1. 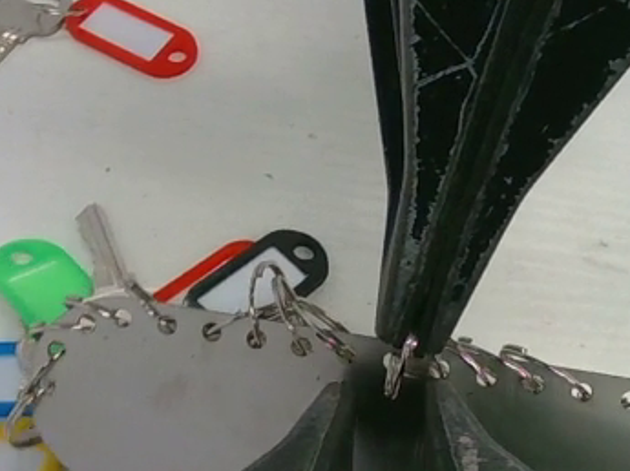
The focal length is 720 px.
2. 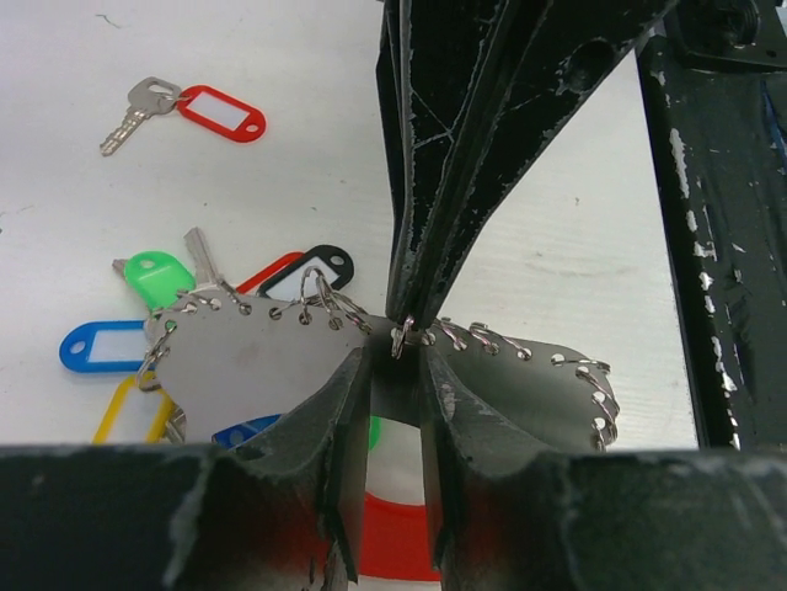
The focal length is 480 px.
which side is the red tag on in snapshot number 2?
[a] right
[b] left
b
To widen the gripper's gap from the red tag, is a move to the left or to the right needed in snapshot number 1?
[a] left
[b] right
b
